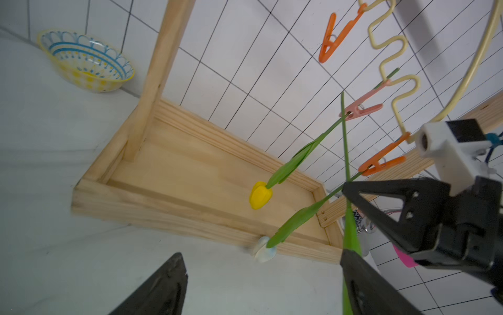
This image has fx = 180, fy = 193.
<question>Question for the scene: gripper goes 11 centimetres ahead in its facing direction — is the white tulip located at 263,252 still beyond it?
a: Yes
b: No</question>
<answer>a: Yes</answer>
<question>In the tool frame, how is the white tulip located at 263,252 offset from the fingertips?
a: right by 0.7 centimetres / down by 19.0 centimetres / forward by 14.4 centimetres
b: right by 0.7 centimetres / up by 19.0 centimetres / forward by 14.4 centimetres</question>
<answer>a: right by 0.7 centimetres / down by 19.0 centimetres / forward by 14.4 centimetres</answer>
